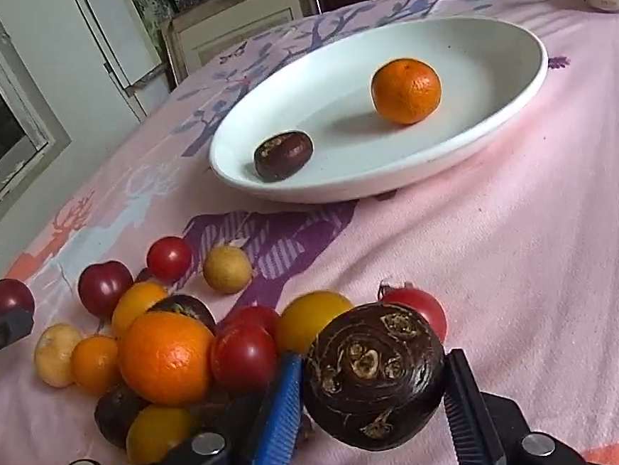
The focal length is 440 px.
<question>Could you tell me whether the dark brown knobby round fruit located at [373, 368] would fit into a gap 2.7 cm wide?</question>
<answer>no</answer>
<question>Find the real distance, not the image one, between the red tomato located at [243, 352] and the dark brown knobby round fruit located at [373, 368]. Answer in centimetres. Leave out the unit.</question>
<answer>6.7</answer>
